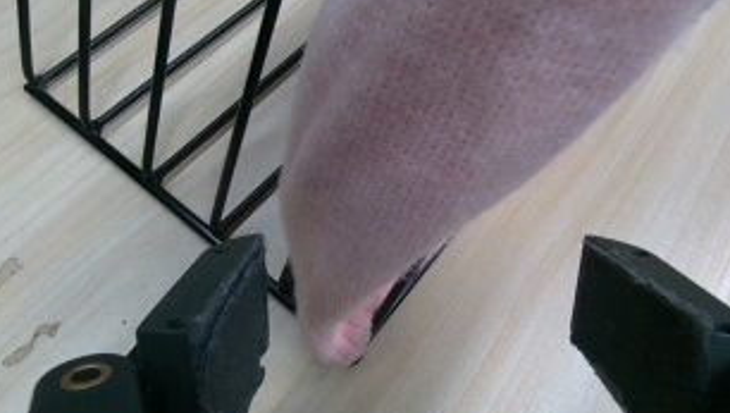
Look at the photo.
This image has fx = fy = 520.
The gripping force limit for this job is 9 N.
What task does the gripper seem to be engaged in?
Handling a knitted fabric item at a wire rack
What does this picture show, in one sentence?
A dusty-pink knitted fabric item hangs over the corner of a black wire frame on a light wood-grain surface, with two dark gripper jaws in the foreground.
Judging by depth only, is the pink cloth seen at (444, 132) nearer to the viewer than the point at (277, 402)?
Yes.
What depth would a depth sensor at the camera report for the point at (728, 375)? Tell me briefly.
Depth: 2.6 inches.
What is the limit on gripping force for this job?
The gripping force limit is 9 N.
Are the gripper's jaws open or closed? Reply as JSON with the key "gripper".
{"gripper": "open"}
The point at (108, 392) or the point at (502, 235), farther from camera? Tell me briefly.
The point at (502, 235) is the farther one.
What is the distance between the camera and the point at (175, 56)? Tell me briefly.
I'd estimate 8.7 inches.
